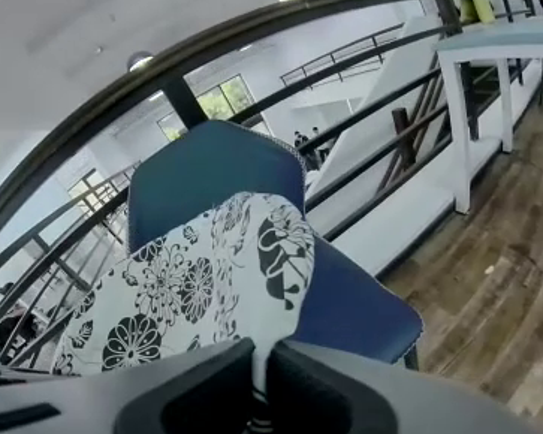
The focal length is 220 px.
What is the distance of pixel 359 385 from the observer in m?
0.06

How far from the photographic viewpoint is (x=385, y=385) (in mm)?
57

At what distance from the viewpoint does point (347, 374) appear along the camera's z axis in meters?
0.06

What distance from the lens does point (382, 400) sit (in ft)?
0.17

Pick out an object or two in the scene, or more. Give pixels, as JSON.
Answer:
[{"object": "dark curved metal railing", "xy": [231, 30]}]

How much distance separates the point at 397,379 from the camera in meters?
0.06
